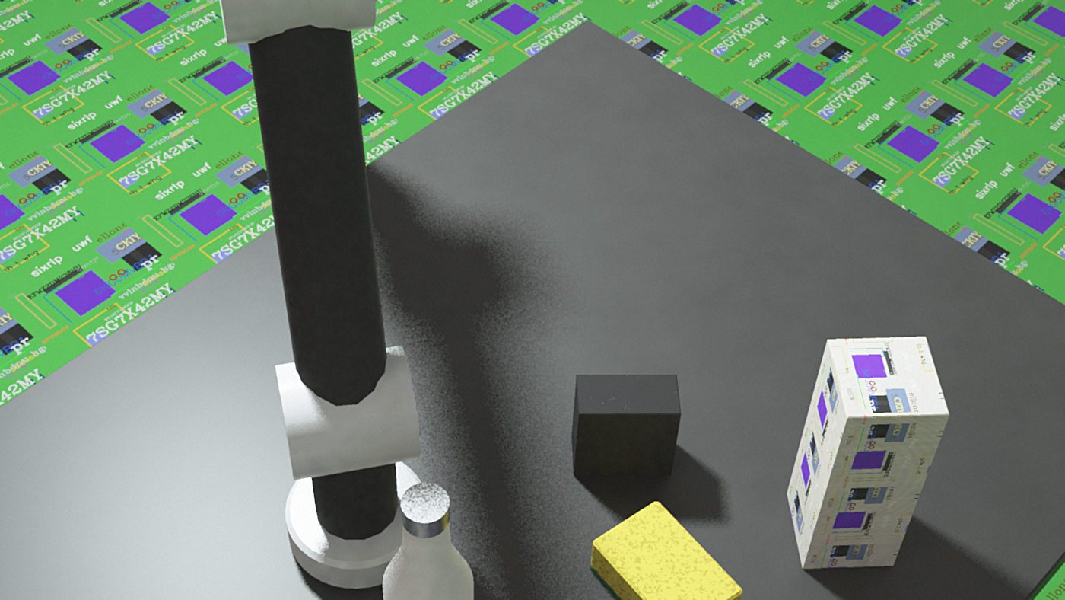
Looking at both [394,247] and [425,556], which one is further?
[394,247]

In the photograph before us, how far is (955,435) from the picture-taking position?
129.7 cm

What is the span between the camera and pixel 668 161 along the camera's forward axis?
1.51m

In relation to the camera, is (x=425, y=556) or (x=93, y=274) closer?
(x=425, y=556)

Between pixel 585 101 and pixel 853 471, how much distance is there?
58.4 cm

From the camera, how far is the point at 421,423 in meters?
1.29

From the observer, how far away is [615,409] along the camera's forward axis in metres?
1.20

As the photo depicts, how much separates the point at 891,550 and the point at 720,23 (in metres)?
2.10

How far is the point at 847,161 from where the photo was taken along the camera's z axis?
2.89m

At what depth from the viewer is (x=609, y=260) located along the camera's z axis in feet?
4.65

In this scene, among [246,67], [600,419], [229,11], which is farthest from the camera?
[246,67]

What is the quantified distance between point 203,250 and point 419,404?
58.14 inches

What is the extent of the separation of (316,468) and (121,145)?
6.320ft

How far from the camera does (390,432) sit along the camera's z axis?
1071 millimetres

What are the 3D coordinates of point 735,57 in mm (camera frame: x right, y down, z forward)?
(402, -480, 3081)

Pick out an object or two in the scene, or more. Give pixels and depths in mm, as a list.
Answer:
- box [624,425]: 1208 mm

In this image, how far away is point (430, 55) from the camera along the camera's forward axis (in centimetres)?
305.8

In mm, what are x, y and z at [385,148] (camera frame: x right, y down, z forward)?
(-272, -281, 2875)
